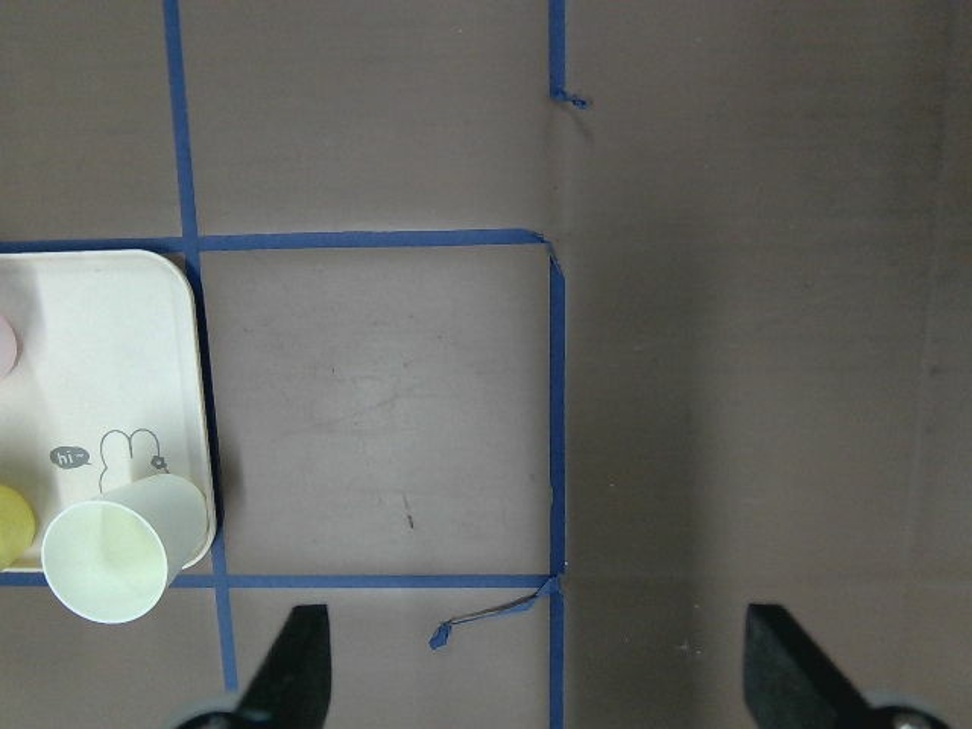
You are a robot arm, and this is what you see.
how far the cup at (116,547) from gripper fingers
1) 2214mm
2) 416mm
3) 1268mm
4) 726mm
2) 416mm
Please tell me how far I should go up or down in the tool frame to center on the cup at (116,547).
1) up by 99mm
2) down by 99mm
2) down by 99mm
